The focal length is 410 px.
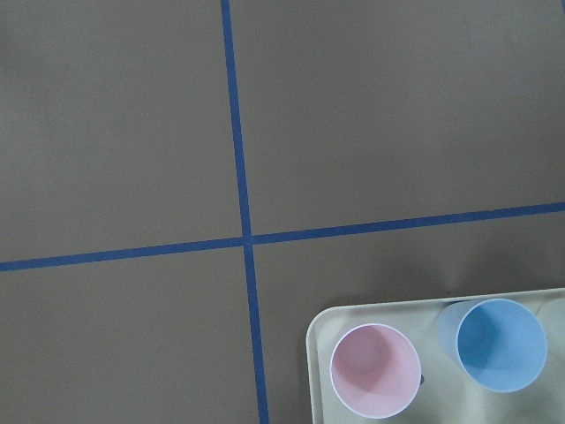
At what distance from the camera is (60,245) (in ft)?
1.47

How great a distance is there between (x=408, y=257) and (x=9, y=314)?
1.422ft

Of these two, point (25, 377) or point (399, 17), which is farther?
point (399, 17)

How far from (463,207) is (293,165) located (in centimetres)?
19.0

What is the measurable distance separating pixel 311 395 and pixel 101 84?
0.41 meters

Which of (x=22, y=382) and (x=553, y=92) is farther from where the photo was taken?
(x=553, y=92)

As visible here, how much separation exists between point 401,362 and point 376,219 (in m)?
0.15

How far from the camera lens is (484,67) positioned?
0.47m

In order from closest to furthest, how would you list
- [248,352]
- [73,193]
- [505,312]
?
1. [505,312]
2. [248,352]
3. [73,193]

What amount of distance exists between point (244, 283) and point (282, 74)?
0.24m

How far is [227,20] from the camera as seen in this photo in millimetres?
484

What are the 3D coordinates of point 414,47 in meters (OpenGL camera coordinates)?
(0.152, 0.193, -0.475)

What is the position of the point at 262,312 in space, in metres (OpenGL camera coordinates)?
(-0.022, -0.104, -0.435)

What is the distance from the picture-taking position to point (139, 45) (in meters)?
0.48

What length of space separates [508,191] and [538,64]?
0.15 metres

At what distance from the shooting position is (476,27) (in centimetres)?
47.6

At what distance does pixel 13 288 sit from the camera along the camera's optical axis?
1.457 ft

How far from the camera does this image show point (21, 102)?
1.556ft

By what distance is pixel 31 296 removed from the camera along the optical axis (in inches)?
17.41

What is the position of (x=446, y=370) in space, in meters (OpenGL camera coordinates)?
(0.168, -0.161, -0.422)

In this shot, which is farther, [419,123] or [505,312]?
[419,123]

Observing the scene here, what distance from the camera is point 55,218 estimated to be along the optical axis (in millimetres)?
454

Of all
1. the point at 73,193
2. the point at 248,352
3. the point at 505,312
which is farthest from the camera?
the point at 73,193
